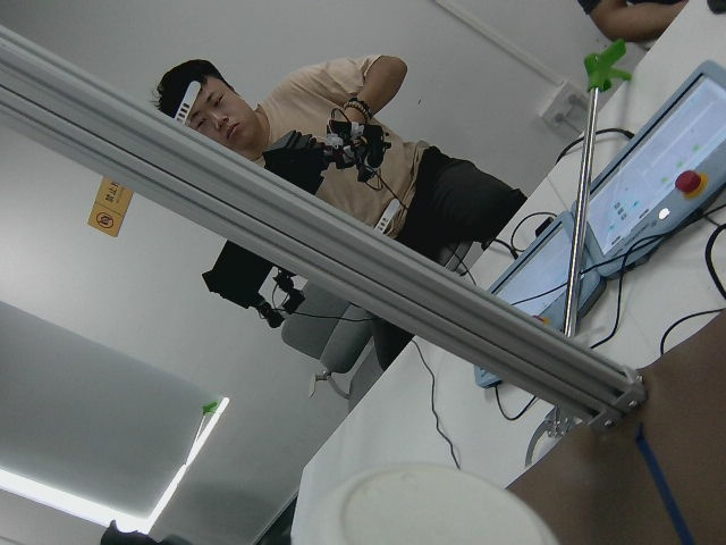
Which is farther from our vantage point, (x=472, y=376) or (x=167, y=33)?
(x=167, y=33)

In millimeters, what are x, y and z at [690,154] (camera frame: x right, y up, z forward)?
(453, 161, 726)

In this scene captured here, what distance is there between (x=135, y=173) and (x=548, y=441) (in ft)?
2.070

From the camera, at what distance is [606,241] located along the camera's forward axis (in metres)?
0.808

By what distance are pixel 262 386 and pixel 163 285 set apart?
845 millimetres

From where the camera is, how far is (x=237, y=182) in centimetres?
41.3

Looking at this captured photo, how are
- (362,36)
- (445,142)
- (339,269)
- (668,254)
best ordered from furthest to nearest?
(445,142) → (362,36) → (668,254) → (339,269)

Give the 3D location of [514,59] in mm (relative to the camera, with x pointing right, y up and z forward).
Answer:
(617, 869, 2158)

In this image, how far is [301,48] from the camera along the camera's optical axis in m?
2.173

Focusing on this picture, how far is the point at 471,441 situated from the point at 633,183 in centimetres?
50.9

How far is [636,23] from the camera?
1234 mm

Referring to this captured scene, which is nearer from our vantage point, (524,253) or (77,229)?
(524,253)

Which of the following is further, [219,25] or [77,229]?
[77,229]

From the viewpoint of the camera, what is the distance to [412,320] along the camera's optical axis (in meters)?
0.475

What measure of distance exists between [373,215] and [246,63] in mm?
1093

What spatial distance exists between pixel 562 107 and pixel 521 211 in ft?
4.140

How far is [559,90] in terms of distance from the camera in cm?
218.7

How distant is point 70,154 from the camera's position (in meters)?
0.401

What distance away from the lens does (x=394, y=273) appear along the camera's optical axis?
0.454 meters

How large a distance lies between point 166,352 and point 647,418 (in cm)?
293.2

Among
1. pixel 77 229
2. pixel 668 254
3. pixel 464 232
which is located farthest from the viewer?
pixel 77 229

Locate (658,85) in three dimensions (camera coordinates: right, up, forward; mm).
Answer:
(517, 325, 919)

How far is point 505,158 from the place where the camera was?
2.371 metres
